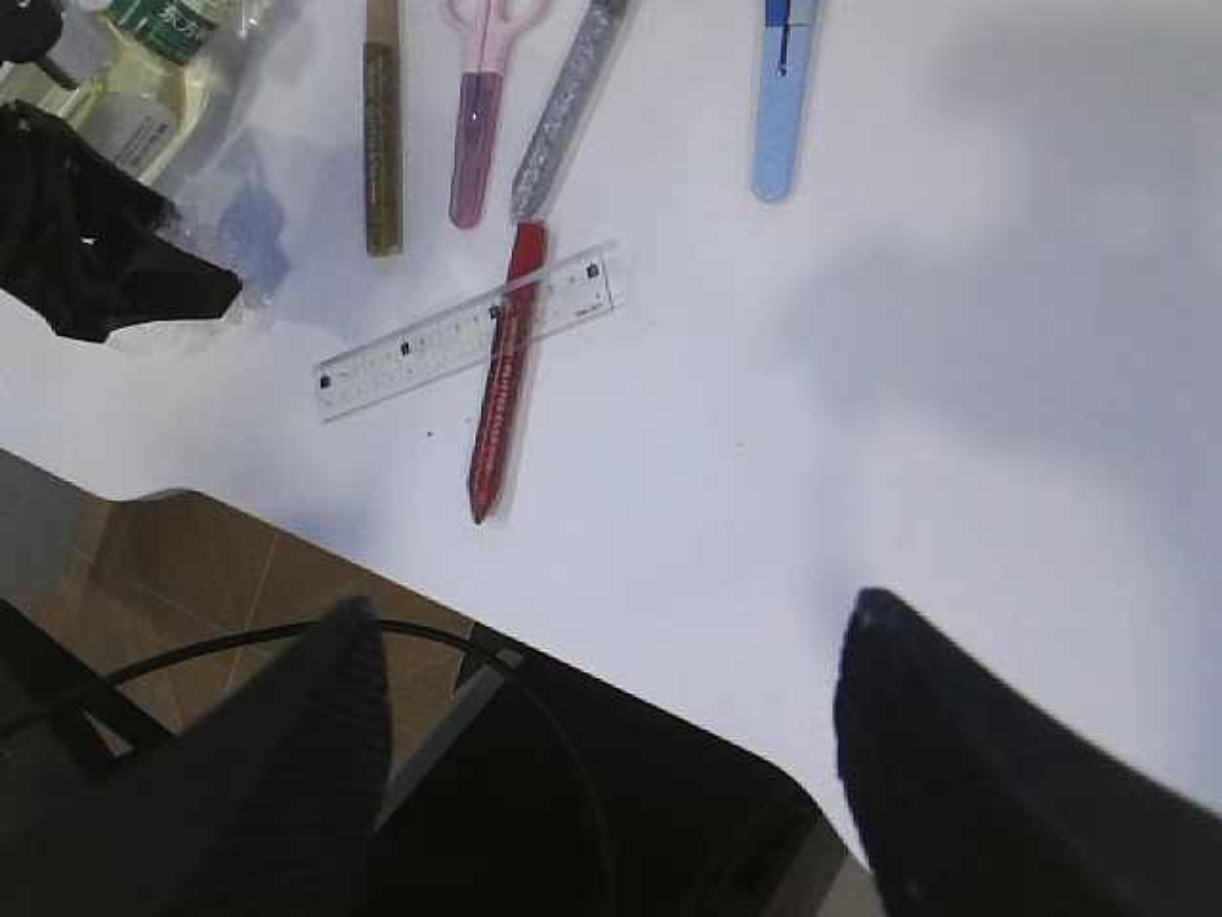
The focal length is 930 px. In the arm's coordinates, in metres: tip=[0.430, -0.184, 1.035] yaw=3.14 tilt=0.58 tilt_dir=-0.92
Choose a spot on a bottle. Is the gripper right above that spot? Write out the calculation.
Bottle: at (142, 104)
Spot straight below the gripper: (836, 505)
Offset right in the image ~ -0.325 m
Offset up in the image ~ 0.188 m
Image right, in the arm's axes = (cos(yaw), sin(yaw)) = (cos(3.14), sin(3.14)) = (-1.000, 0.002)
Image up, in the arm's axes = (-sin(yaw), cos(yaw)) = (-0.002, -1.000)
Move = offset right * image right + offset up * image up = -0.325 * (-1.000, 0.002) + 0.188 * (-0.002, -1.000) = (0.325, -0.189) m
Goal = tip + move = (0.430, -0.184) + (0.325, -0.189) = (0.755, -0.373) m
Length of the move = sqrt(0.325**2 + (-0.189)**2) = 0.376 m
Lined up (within 0.02 m)? 0.376 >= 0.02, so no
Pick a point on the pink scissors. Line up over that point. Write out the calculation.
Pink scissors: at (489, 33)
Spot straight below the gripper: (836, 505)
Offset right in the image ~ -0.153 m
Offset up in the image ~ 0.209 m
Image right, in the arm's axes = (cos(yaw), sin(yaw)) = (cos(3.14), sin(3.14)) = (-1.000, 0.002)
Image up, in the arm's axes = (-sin(yaw), cos(yaw)) = (-0.002, -1.000)
Move = offset right * image right + offset up * image up = -0.153 * (-1.000, 0.002) + 0.209 * (-0.002, -1.000) = (0.153, -0.209) m
Goal = tip + move = (0.430, -0.184) + (0.153, -0.209) = (0.583, -0.393) m
Length of the move = sqrt(0.153**2 + (-0.209)**2) = 0.259 m
Lined up before the move (within 0.02 m)? 0.259 >= 0.02, so no
